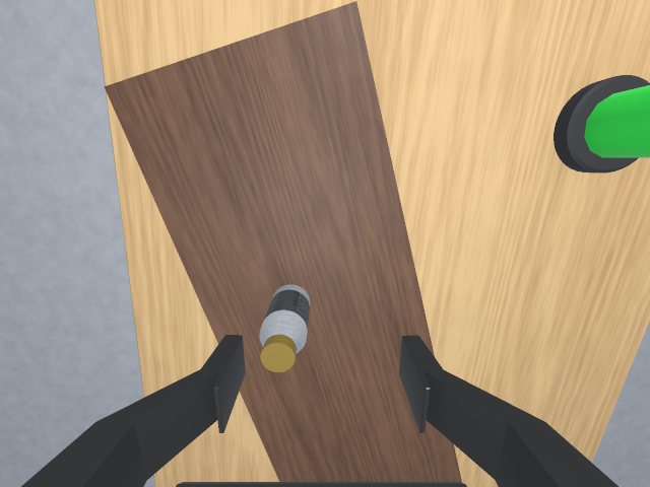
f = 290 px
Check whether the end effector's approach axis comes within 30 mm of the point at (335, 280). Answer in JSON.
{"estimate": false}
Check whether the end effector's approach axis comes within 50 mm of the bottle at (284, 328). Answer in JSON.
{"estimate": false}
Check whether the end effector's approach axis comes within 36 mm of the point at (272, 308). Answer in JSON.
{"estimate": false}
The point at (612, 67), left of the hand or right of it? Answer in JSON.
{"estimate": "right"}
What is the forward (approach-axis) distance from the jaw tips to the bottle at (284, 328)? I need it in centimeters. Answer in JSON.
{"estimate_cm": 13.1}
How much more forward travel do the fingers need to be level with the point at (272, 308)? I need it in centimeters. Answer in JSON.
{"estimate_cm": 16.3}
